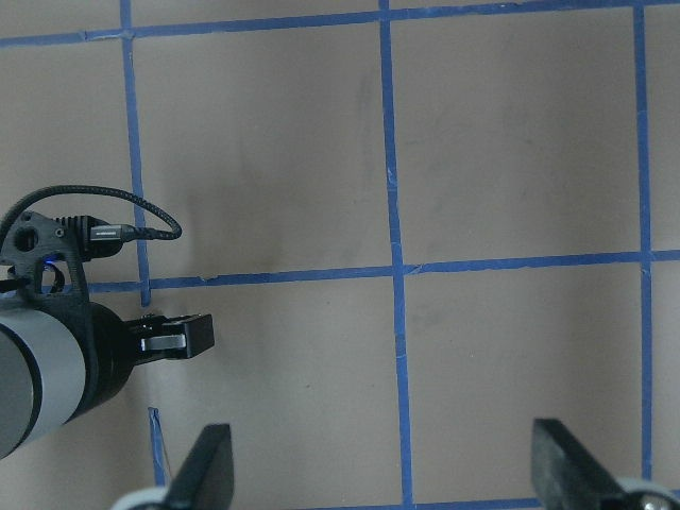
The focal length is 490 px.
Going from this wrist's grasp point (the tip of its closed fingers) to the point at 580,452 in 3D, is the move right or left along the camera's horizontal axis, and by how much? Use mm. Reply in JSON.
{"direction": "right", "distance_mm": 48}

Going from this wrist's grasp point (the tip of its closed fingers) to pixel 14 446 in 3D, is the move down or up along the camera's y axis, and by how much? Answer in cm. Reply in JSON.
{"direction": "down", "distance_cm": 4.2}

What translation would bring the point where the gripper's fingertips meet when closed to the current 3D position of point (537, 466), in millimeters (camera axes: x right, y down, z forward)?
(44, 3, -19)

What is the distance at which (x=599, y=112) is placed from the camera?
0.46 metres

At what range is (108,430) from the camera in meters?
0.49

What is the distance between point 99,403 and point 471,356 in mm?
325

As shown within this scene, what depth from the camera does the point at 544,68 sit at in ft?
1.51

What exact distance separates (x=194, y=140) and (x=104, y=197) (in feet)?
0.34

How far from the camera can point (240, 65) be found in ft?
1.52

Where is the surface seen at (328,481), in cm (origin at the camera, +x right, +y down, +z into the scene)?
(-1.3, 22.5, 49.1)

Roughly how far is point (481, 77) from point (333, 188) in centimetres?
17.3

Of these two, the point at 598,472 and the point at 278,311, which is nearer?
the point at 598,472

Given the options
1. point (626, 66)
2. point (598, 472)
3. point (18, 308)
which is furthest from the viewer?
point (626, 66)

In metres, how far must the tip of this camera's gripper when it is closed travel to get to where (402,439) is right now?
0.35

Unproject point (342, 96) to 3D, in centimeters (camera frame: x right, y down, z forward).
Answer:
(0.0, -14.9, 46.4)

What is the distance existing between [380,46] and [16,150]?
0.36m

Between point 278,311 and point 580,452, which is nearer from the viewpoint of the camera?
point 580,452

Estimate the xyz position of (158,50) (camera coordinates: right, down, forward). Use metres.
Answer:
(-0.172, -0.192, 0.463)

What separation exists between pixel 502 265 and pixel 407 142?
14.7 cm

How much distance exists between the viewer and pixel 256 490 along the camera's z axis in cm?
49.2

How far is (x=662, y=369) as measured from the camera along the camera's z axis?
0.48 m

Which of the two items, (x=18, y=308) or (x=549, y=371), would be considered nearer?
(x=18, y=308)

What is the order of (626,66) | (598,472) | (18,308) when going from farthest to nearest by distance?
(626,66) → (18,308) → (598,472)

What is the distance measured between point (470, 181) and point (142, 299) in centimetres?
33.4

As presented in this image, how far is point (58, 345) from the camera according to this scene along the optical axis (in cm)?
28.8

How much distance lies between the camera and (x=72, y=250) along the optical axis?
1.041 ft

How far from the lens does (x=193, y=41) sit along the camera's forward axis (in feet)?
1.51
